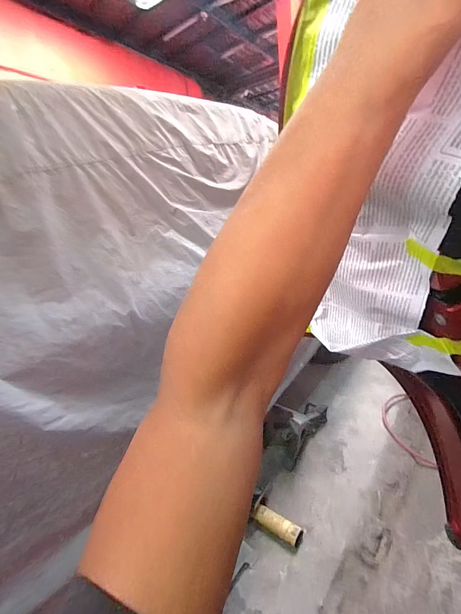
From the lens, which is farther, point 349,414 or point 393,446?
point 349,414

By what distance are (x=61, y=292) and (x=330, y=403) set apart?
1.259 meters

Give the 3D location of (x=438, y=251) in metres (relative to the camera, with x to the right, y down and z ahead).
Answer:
(0.174, -0.047, 0.252)

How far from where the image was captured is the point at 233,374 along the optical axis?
0.156m

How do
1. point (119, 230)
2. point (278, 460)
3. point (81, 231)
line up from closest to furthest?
point (81, 231) < point (119, 230) < point (278, 460)

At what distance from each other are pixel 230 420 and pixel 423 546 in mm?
1142

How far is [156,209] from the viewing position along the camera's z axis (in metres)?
0.800

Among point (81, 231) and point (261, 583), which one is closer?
point (81, 231)

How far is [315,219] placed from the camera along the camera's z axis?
0.478 feet

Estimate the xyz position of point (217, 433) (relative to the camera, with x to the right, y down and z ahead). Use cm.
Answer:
(-0.6, 6.3, 14.9)

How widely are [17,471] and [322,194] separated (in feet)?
2.019

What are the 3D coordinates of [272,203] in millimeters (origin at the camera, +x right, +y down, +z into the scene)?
(20, -51, 147)

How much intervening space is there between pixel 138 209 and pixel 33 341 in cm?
40.7

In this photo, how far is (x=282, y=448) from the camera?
1.222 metres

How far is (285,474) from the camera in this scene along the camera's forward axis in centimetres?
111.9

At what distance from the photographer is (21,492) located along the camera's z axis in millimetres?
509

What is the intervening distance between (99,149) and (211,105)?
1.855 ft

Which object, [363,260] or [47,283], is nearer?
[363,260]

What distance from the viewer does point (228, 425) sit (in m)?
0.154

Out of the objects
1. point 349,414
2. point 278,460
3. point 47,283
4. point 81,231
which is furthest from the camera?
point 349,414

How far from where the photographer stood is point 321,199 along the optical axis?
14.4 centimetres

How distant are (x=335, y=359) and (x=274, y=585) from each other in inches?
44.76

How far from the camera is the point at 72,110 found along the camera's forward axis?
0.729m
